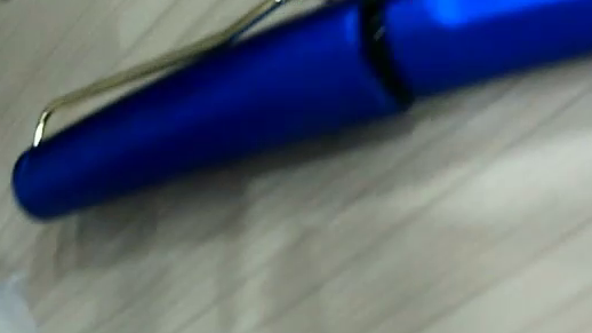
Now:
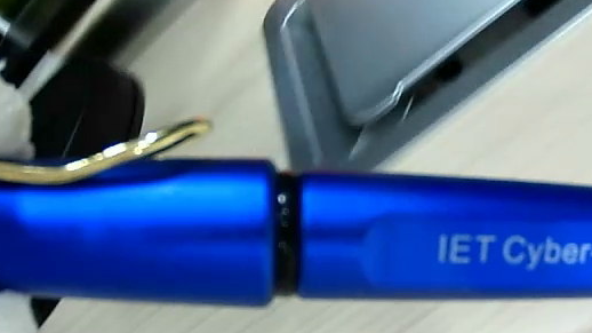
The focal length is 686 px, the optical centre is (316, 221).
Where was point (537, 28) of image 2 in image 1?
out of view
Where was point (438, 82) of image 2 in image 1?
out of view
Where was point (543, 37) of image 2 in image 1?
out of view
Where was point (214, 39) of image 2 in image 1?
out of view
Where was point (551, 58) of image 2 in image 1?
out of view
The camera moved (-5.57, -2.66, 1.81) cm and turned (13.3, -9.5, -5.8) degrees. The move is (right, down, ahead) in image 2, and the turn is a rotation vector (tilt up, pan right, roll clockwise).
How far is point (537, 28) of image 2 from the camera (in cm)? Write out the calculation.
Same point in image 1: out of view, so can't triangulate
Depth ≈ 14.2 cm
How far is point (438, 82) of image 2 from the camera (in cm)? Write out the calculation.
Same point in image 1: out of view, so can't triangulate
Depth ≈ 15.7 cm
